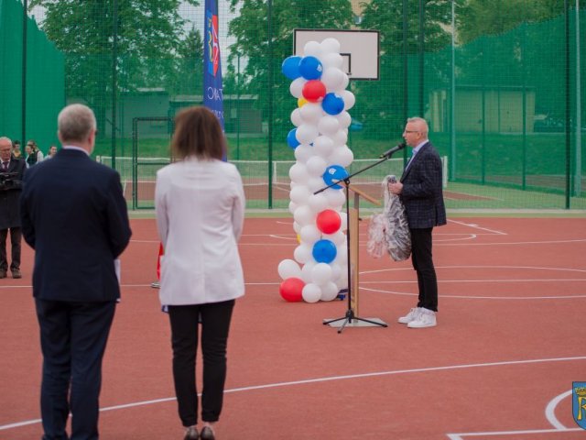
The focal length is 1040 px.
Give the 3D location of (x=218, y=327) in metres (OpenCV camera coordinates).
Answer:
(-0.39, 0.56, 5.40)

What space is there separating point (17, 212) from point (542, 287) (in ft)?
20.7

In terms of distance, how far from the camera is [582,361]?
7.69m

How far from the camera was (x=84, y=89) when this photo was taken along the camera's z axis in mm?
23594

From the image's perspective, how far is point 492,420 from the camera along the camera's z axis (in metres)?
6.04

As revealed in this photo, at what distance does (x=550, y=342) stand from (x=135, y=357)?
3355mm

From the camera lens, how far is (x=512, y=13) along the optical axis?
41688mm

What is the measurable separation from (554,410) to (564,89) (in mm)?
18367

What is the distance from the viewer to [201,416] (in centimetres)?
557

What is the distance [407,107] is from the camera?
77.4ft

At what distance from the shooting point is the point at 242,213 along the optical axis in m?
5.45

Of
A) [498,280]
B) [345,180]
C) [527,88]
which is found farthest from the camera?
[527,88]

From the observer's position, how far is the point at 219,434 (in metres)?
5.83

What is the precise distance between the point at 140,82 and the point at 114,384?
17.1 meters

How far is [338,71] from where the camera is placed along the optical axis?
10.6 metres

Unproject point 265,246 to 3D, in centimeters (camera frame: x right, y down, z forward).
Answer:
(-44, 41, 1627)

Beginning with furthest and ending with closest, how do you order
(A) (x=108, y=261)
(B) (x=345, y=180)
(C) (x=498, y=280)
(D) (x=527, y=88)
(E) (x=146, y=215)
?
1. (D) (x=527, y=88)
2. (E) (x=146, y=215)
3. (C) (x=498, y=280)
4. (B) (x=345, y=180)
5. (A) (x=108, y=261)

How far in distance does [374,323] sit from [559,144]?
17.4 metres

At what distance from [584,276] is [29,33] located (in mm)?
15227

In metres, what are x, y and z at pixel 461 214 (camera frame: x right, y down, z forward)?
(3.70, -0.13, 22.80)

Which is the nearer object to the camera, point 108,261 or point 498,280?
point 108,261

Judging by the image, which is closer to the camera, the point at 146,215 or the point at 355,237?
the point at 355,237

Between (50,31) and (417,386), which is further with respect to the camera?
(50,31)
